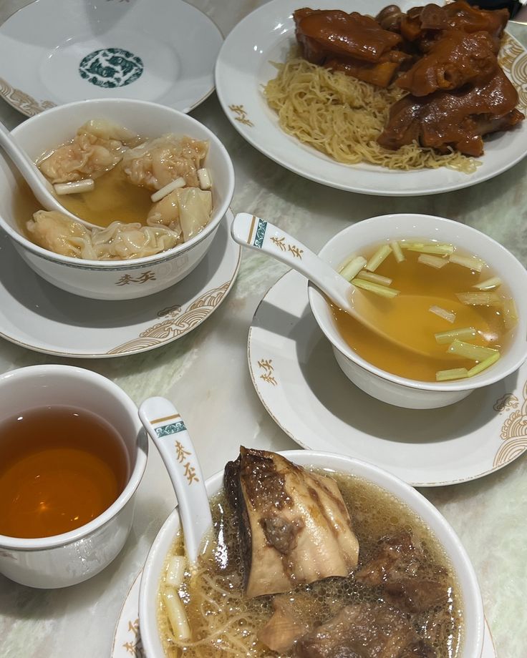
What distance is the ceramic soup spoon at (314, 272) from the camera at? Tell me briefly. 54.6 cm or so.
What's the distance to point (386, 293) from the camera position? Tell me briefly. Looks like 57.6 cm.
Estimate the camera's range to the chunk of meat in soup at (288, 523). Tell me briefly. Roughly 44.2 cm from the viewpoint.
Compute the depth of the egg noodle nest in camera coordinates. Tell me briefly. The depth is 70.3 cm.
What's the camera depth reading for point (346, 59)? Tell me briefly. The camera is 71.4 cm from point (346, 59).
